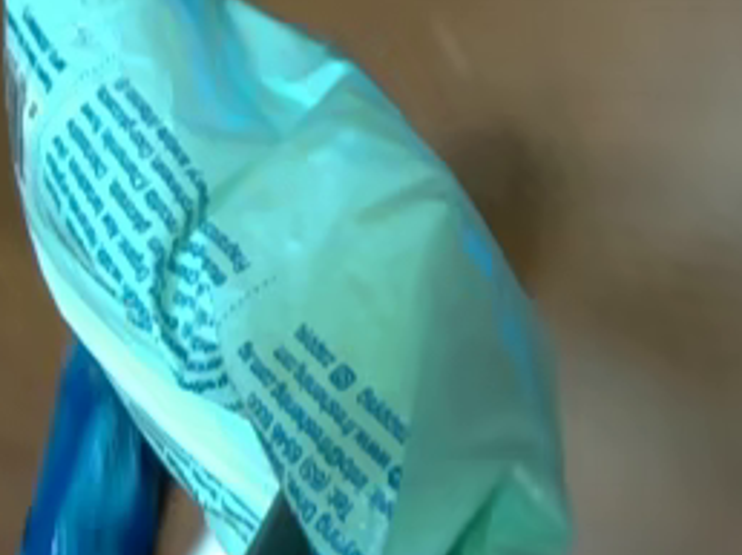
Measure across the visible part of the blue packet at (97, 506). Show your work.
Physical span ≈ 4.1 cm
Opposite edges: (35, 493), (156, 520)
Span in the image = √((156 − 35)² + (520 − 493)²) = 124 px
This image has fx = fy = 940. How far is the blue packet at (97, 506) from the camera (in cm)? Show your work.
Distance from the camera = focal length × physical span ÷ span in the image = 940 × 4.1 ÷ 124 = 31.1 cm
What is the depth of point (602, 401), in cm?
28.7
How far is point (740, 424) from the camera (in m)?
0.27
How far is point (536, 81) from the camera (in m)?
0.31
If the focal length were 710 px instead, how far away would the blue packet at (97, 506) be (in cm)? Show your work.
Distance from the camera = focal length × physical span ÷ span in the image = 710 × 4.1 ÷ 124 = 23.5 cm
